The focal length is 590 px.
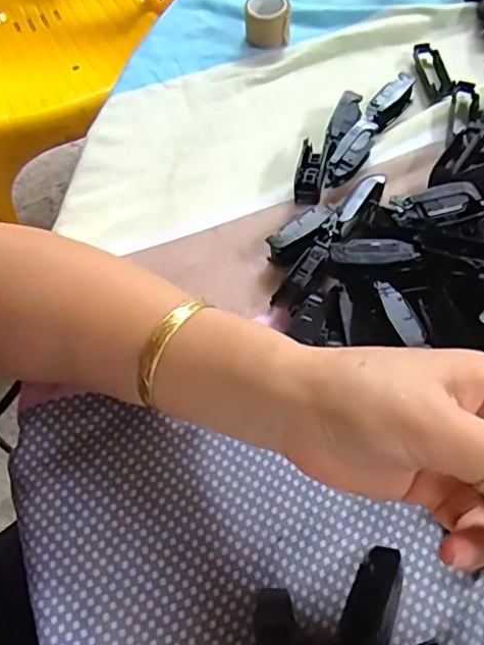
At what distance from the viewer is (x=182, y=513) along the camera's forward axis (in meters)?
0.287

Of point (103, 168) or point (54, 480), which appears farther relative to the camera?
point (103, 168)

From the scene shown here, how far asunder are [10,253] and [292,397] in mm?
168

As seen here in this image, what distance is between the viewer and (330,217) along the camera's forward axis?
0.345 meters

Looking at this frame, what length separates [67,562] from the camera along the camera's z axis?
0.918 feet

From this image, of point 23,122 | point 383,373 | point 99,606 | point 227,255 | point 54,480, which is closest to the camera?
point 383,373

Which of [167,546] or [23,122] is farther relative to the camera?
[23,122]

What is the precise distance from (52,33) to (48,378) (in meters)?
1.164

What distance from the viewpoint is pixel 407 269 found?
316 mm

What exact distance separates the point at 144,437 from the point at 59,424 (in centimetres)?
4.7

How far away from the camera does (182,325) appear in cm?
24.9

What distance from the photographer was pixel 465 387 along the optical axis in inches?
8.24

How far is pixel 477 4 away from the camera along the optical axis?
0.453 m

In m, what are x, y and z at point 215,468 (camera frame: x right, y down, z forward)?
(-0.013, 0.073, 0.295)

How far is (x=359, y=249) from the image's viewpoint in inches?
12.54

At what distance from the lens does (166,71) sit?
0.437 metres

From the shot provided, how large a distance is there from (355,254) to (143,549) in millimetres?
185

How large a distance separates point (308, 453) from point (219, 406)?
40mm

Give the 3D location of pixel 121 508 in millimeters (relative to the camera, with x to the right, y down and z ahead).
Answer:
(-59, 91, 289)

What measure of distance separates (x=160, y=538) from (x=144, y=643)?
0.044m

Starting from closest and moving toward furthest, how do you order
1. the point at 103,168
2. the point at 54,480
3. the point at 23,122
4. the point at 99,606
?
the point at 99,606 < the point at 54,480 < the point at 103,168 < the point at 23,122

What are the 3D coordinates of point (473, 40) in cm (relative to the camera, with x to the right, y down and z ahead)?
(17.5, -21.3, 44.0)
